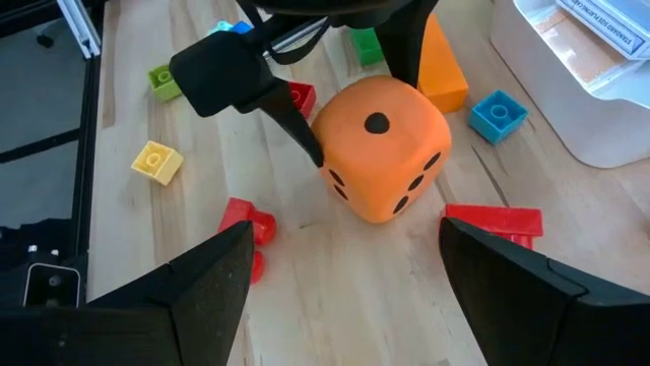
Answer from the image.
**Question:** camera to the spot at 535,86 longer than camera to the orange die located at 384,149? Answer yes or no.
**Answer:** Yes

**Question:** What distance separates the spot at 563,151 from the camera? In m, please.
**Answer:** It's roughly 0.272 m from the lens.

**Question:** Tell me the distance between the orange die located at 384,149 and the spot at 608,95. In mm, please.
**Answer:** About 215 mm.

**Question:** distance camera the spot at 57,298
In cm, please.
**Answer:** I'd estimate 25.8 cm.

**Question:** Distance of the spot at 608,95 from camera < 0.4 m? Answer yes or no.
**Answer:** Yes

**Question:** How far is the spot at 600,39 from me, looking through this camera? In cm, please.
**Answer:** 28.1 cm or so.

